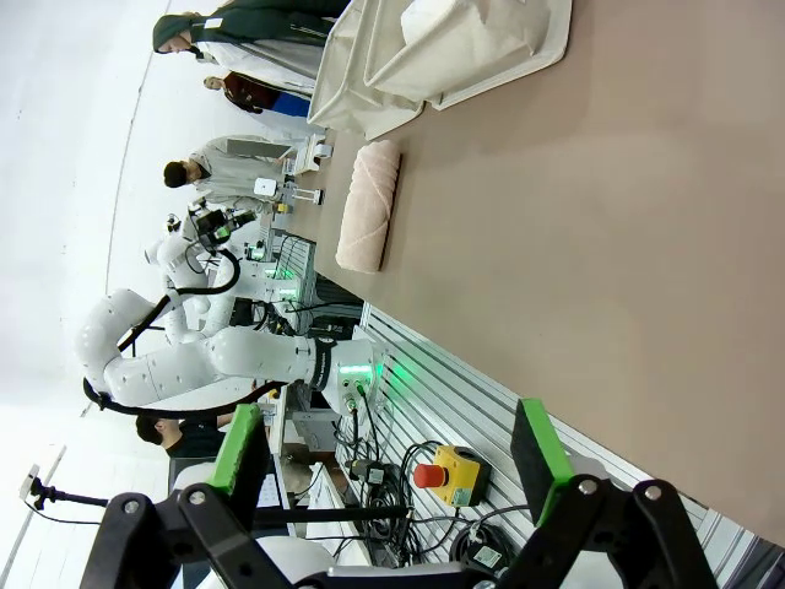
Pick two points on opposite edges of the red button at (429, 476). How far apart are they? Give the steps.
True size ≈ 5.1 cm
Edges: (413, 476), (448, 476)
Apparent size = 448 - 413 = 35 px
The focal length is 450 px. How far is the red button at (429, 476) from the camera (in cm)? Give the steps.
Depth = focal length * true size / apparent size = 450 * 5.1 / 35 = 65.6 cm
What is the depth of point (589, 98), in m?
0.337
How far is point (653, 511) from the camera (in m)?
0.081
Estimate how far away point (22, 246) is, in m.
3.852
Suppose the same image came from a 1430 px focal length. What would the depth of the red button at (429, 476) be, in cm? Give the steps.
Depth = focal length * true size / apparent size = 1430 * 5.1 / 35 = 208.4 cm
